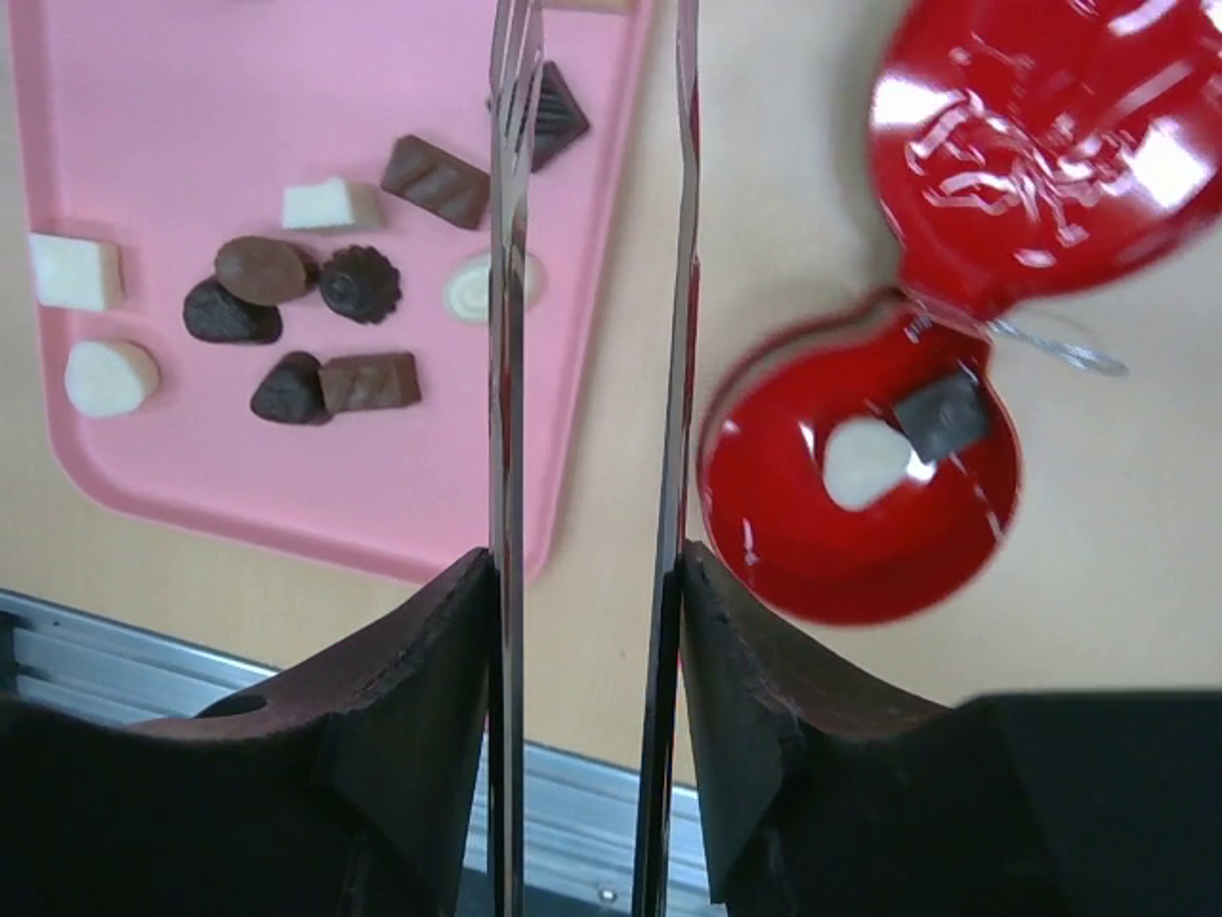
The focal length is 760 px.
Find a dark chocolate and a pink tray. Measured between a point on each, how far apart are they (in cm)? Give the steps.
Dark chocolate: pixel (291, 392), depth ≈ 28.6 cm
Pink tray: pixel (172, 115), depth ≈ 26.9 cm
Difference in the image plane ≈ 10.5 cm
Depth difference = 28.6 - 26.9 = 1.7 cm
Straight-line distance = sqrt(difference in the image plane^2 + depth difference^2) = sqrt(10.5^2 + 1.7^2) = 10.6 cm
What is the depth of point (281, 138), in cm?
26.9
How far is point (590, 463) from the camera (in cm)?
30.4
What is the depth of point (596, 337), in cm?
28.6
